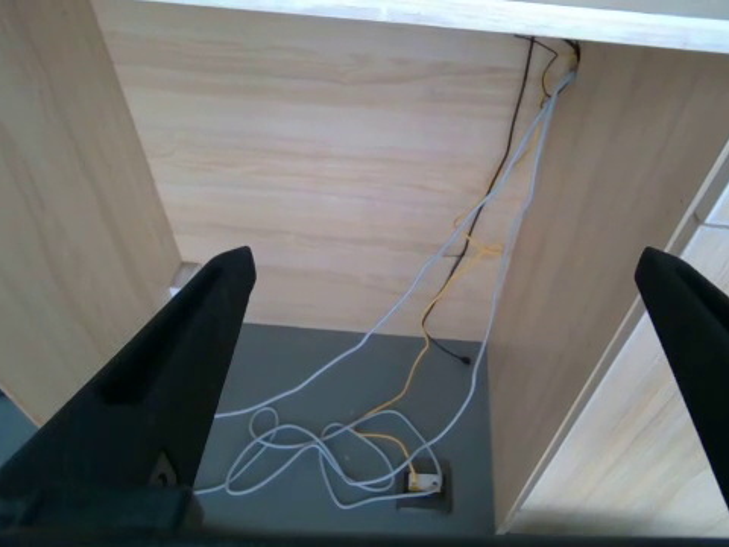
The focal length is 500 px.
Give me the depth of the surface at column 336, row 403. around 108.8 cm
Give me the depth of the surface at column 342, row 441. around 103.7 cm
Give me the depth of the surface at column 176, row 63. around 82.1 cm
